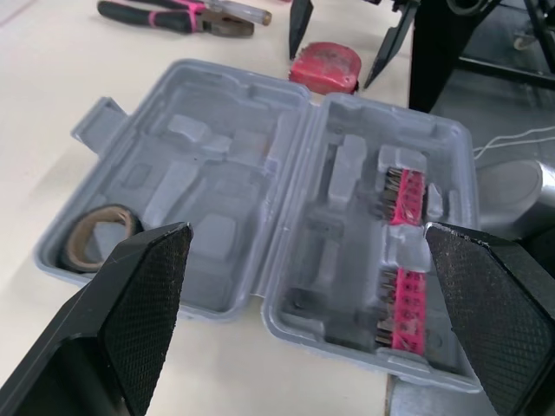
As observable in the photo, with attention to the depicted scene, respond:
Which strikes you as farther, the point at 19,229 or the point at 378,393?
the point at 19,229

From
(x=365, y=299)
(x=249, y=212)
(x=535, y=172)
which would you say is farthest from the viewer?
(x=535, y=172)

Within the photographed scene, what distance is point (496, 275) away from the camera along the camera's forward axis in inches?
2.78

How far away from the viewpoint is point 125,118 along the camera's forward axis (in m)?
0.240

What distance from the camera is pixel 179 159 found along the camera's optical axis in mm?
241

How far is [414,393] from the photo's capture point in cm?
17.6

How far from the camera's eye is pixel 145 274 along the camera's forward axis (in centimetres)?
7.0

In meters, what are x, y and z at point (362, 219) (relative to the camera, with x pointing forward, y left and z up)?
(0.229, -0.057, -0.008)

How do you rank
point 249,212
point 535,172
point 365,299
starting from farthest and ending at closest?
point 535,172 > point 249,212 > point 365,299

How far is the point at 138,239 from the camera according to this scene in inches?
3.15

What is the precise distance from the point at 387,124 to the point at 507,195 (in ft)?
0.579

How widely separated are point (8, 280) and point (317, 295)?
0.175 metres

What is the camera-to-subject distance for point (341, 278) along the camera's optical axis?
0.204 m

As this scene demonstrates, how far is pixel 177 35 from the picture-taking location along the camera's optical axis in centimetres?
33.5

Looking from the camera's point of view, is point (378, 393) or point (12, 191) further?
point (12, 191)

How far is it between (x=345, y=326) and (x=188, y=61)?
0.237m

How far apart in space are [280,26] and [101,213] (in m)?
0.276

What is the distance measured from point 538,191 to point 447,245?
0.306 m

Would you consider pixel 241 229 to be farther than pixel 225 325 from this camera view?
Yes

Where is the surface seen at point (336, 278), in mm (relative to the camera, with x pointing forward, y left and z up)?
(204, -35, -43)

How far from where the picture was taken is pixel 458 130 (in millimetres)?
267

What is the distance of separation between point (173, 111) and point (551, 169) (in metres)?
0.360

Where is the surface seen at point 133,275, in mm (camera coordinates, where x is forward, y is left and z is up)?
(66, 28, -13)
